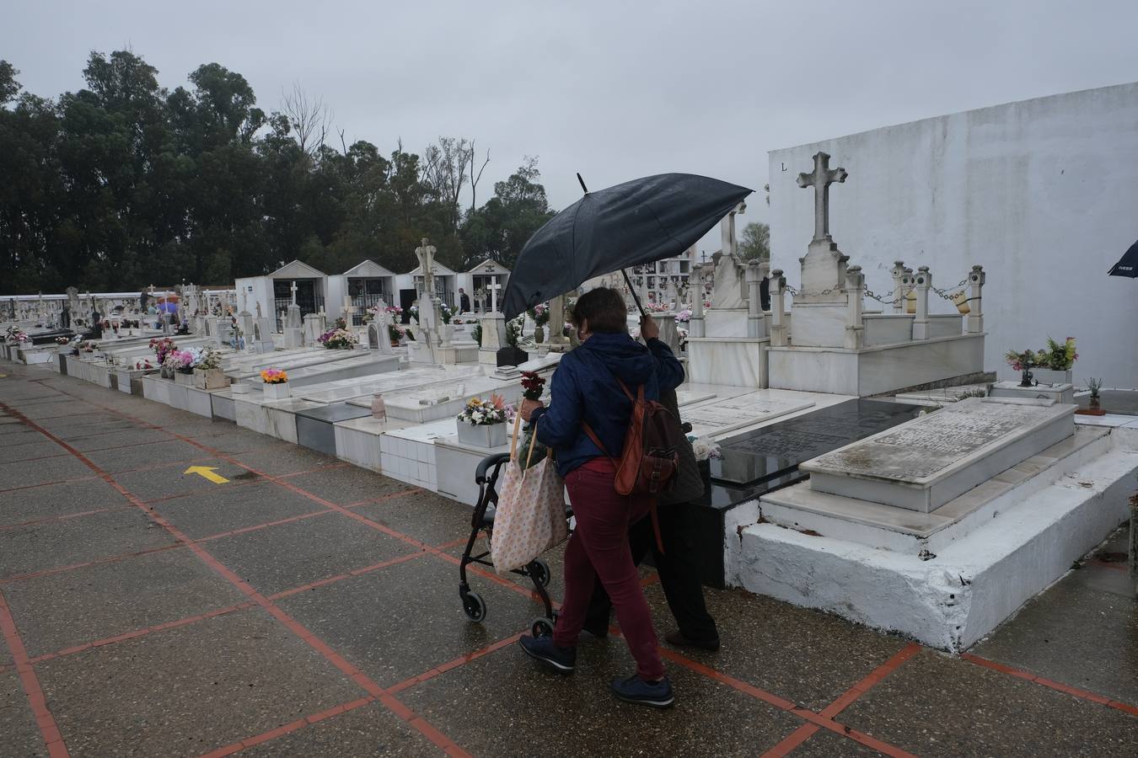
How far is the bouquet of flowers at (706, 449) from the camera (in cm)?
470.7
